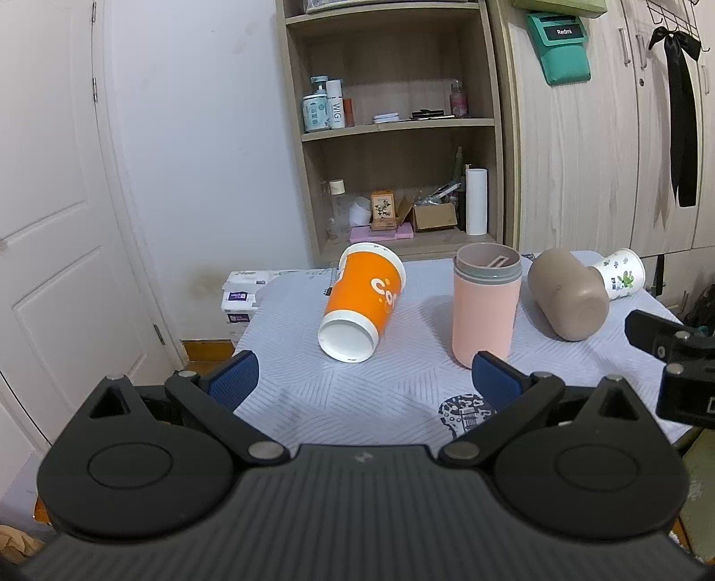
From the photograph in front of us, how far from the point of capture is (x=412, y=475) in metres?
0.053

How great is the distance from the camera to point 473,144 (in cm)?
88.1

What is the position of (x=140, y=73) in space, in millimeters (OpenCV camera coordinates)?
(-885, -809, 927)

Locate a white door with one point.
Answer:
(54, 224)

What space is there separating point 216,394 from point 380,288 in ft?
0.898

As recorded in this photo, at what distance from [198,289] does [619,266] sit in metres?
1.450

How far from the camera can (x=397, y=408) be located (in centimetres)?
28.1

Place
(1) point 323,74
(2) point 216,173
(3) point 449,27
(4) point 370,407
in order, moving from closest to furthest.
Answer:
1. (4) point 370,407
2. (3) point 449,27
3. (1) point 323,74
4. (2) point 216,173

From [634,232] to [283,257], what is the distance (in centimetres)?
121.0

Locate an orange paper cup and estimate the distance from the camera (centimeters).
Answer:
(364, 302), 34.1 centimeters

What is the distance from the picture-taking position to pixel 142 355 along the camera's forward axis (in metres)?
1.176

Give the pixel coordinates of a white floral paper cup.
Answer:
(621,273)

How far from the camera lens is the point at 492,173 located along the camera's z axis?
2.572ft

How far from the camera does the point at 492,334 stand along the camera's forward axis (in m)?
0.286

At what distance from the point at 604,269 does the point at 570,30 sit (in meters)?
0.568

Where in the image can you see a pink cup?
[486, 304]

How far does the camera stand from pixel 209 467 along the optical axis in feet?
0.168

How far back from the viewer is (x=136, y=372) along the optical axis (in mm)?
1122

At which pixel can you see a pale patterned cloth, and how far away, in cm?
(358, 402), 29.2 cm

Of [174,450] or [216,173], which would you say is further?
[216,173]

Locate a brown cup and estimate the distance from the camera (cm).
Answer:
[568,293], 30.2 cm

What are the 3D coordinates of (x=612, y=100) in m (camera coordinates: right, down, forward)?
(0.628, -0.439, 0.567)

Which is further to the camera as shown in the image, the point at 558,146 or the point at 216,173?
the point at 216,173
